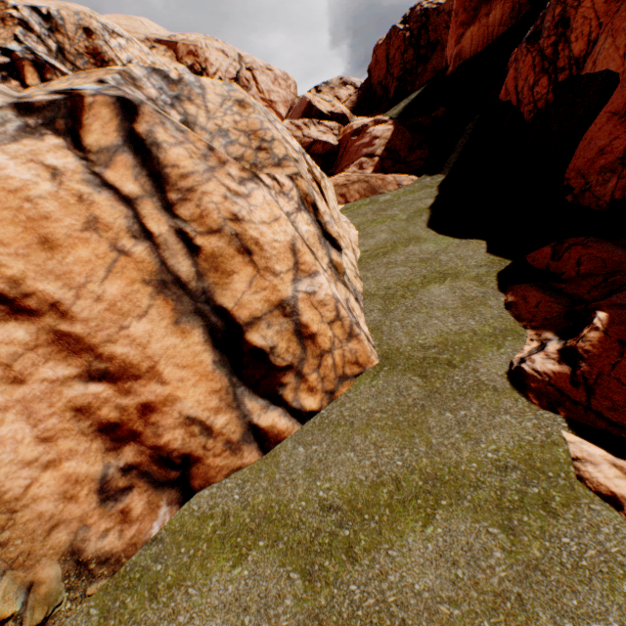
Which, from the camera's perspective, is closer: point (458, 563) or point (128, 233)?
point (458, 563)

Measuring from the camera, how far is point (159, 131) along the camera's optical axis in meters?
6.14

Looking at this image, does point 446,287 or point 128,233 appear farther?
point 446,287

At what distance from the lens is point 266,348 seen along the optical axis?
21.5 ft

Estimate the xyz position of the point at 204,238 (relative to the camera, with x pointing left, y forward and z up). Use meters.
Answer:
(2.16, 6.25, 1.50)

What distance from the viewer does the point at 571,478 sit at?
16.0ft

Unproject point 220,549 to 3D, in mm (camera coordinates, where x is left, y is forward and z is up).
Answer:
(1483, 5023, -3791)

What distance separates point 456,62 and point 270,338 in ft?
105

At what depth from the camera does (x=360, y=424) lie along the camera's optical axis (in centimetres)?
645

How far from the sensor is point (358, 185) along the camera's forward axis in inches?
735

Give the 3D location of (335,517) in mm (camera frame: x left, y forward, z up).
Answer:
(-377, 5133, -3360)

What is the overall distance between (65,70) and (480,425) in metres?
51.8

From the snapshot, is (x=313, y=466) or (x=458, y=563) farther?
(x=313, y=466)

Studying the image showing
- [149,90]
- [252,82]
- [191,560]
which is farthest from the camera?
[252,82]

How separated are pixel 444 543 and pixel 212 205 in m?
7.06

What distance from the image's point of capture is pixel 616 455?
16.4ft

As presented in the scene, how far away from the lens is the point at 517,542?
14.4ft

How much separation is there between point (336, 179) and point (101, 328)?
669 inches

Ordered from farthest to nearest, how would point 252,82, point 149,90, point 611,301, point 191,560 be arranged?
point 252,82 → point 149,90 → point 611,301 → point 191,560

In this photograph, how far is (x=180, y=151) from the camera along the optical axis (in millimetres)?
6297

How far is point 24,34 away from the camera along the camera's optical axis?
33594 mm

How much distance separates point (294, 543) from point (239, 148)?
29.7 feet

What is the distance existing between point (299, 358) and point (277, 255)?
235 cm
